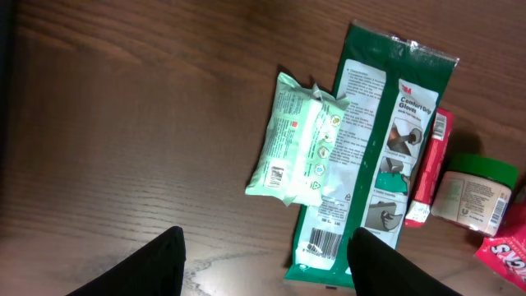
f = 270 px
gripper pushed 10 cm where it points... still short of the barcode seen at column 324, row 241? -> Yep.
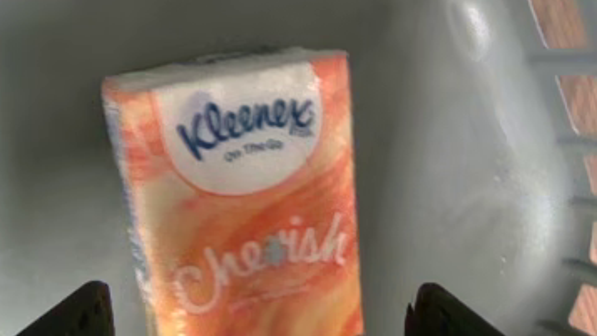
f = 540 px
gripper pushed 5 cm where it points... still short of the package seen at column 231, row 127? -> Nope.
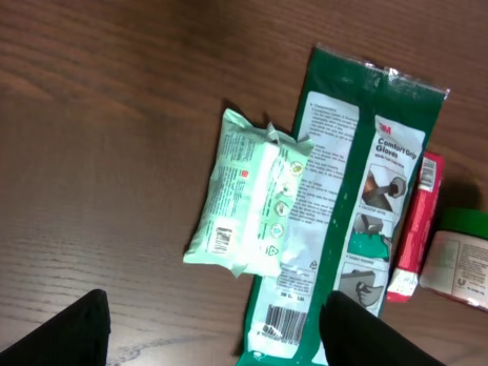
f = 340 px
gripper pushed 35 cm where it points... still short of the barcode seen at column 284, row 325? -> Nope.
